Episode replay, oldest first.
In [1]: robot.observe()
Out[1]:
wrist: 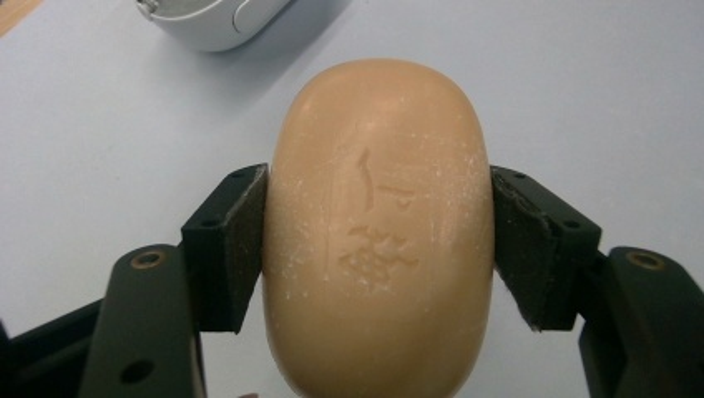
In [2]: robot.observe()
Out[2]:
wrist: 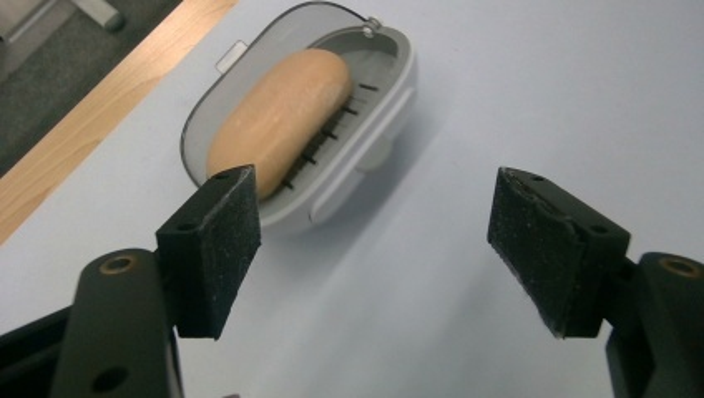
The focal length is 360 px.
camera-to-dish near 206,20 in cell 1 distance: 7.3in
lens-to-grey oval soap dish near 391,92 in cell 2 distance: 7.0in
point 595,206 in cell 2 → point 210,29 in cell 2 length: 11.5in
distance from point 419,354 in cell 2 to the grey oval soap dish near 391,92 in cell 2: 5.4in
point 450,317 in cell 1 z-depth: 3.0in
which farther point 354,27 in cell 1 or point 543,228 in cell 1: point 354,27 in cell 1
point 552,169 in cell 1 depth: 7.6in
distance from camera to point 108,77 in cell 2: 11.3in
